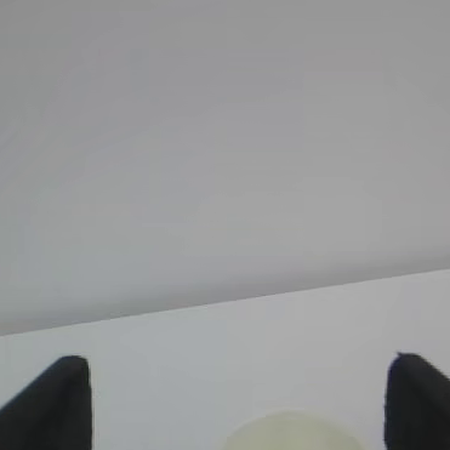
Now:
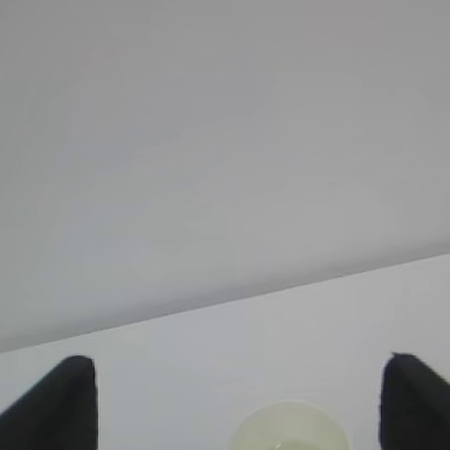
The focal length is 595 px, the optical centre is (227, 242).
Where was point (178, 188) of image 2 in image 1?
[180, 162]
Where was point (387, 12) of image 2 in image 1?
out of view
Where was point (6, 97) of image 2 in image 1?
out of view
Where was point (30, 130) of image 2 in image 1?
[13, 78]
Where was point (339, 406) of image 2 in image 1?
[352, 427]
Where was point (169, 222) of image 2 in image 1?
[166, 202]
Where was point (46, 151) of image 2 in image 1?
[30, 104]
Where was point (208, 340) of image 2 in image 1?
[201, 341]
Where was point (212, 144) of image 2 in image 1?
[223, 112]
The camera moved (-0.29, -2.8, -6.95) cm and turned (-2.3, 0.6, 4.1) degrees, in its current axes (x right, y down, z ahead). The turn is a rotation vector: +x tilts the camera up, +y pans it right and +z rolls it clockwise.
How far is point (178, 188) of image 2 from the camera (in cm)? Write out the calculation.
Match in image 1: (180, 162)
Lens distortion: small
Corrected for the turn = (180, 162) rotated by (2.3, -0.6, -4.1) degrees = (167, 141)
Parallax in y = 141 − 188 = -47 px
Pixels from centre = 141 − 242 = -101 px
Depth = (focal length × move down − pixels from centre × move ahead) ÷ parallax = (595 × (-2.8) − (-101) × (-6.95)) ÷ (-47) = (-1666 − 701.95) ÷ (-47) = -2367.95 ÷ (-47) = 50.4 cm
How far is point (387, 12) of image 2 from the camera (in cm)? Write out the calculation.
Match in image 1: out of view, so can't triangulate
Depth ≈ 43.9 cm
